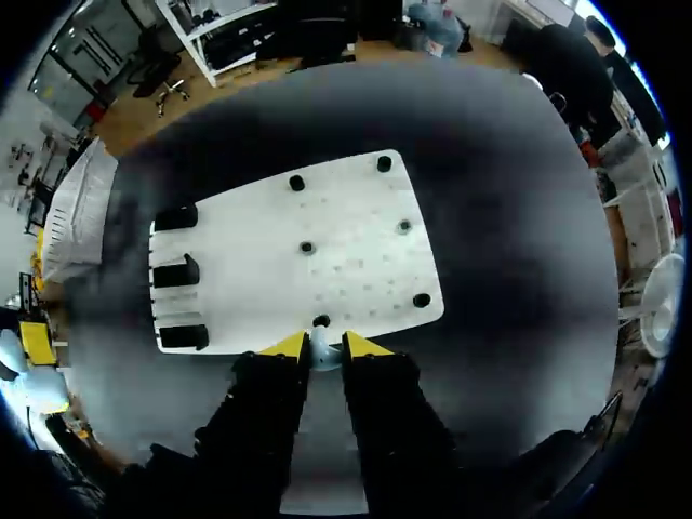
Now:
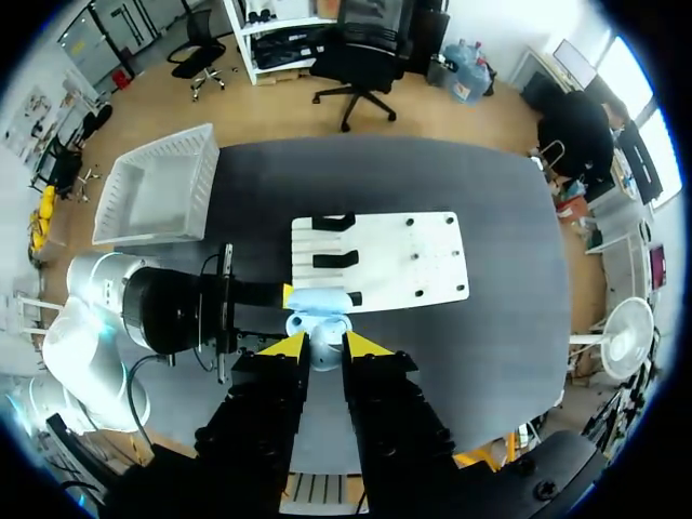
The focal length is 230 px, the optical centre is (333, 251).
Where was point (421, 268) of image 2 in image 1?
[325, 269]
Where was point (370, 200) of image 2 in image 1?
[240, 167]
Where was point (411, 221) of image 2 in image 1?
[298, 180]
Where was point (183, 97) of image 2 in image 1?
[150, 115]
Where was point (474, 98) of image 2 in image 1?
[449, 55]
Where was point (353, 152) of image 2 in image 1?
[230, 111]
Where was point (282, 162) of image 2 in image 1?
[158, 154]
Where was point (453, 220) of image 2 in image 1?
[392, 161]
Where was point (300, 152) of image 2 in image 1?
[175, 135]
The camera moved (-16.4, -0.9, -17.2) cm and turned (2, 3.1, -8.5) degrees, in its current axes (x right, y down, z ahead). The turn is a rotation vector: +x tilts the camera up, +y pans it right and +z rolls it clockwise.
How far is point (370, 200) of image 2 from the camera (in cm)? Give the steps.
Same point in image 1: (240, 167)
Lens distortion: too large to triangulate
Depth ~ 39.4 cm
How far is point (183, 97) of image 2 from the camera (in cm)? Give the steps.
Same point in image 1: (150, 115)
Lens distortion: too large to triangulate
Depth ~ 154.2 cm
